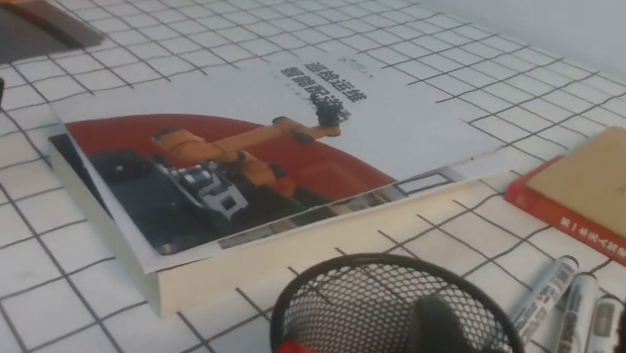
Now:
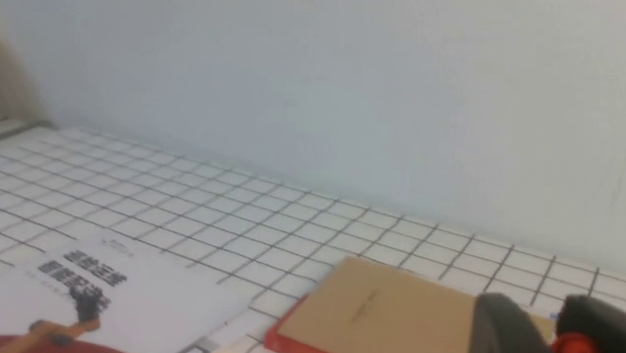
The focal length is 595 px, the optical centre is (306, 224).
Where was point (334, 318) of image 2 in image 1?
[595, 185]
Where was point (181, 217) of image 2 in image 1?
[414, 60]
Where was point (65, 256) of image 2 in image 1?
[306, 66]
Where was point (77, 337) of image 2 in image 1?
[318, 139]
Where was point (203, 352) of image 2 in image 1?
[448, 180]
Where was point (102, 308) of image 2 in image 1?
[342, 118]
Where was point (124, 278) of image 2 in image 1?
[364, 96]
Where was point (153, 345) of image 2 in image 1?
[394, 162]
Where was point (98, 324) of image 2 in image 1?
[338, 132]
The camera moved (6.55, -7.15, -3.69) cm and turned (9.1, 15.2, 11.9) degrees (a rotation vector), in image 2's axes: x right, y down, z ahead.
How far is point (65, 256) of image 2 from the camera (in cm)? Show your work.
Same point in image 1: (306, 66)
Lens distortion: small
Corrected for the turn = (306, 66) rotated by (-9.1, -15.2, -11.9) degrees = (124, 179)
Shift in y = 179 − 256 = -77 px
Pixels from centre = 179 − 224 = -45 px
Depth = (focal length × move down − pixels from centre × move ahead) / shift = (595 × (-7.15) − (-45) × (-3.69)) / (-77) = (-4254.25 − 166.05) / (-77) = -4420.3 / (-77) = 57.4 cm
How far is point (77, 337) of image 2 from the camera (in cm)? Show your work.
Same point in image 1: (318, 139)
Lens distortion: small
Corrected for the turn = (318, 139) rotated by (-9.1, -15.2, -11.9) degrees = (150, 249)
Shift in y = 249 − 337 = -88 px
Pixels from centre = 249 − 224 = 25 px
Depth = (focal length × move down − pixels from centre × move ahead) / shift = (595 × (-7.15) − 25 × (-3.69)) / (-88) = (-4254.25 − (-92.25)) / (-88) = -4162 / (-88) = 47.3 cm
